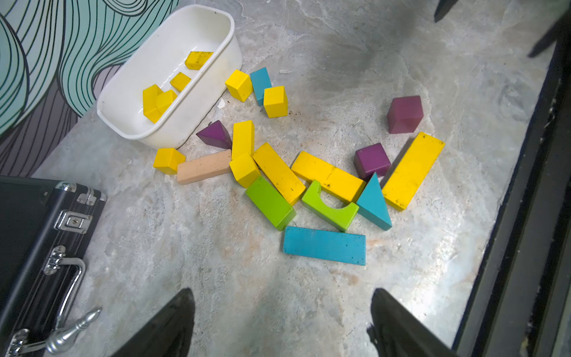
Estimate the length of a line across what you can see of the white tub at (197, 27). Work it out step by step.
Actual span ≈ 16.8 cm
Edge pixels: (140, 47), (213, 105)
Apparent span = sqrt((213 - 140)^2 + (105 - 47)^2) = 93 px
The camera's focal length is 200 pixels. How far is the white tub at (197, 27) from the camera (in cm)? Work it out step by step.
Distance = focal length * actual span / apparent span = 200 * 16.8 / 93 = 36.1 cm
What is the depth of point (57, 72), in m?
0.41
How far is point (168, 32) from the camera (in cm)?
36.9
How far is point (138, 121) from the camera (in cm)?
37.5
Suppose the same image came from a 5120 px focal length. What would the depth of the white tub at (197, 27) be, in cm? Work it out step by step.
Distance = focal length * actual span / apparent span = 5120 * 16.8 / 93 = 924.9 cm
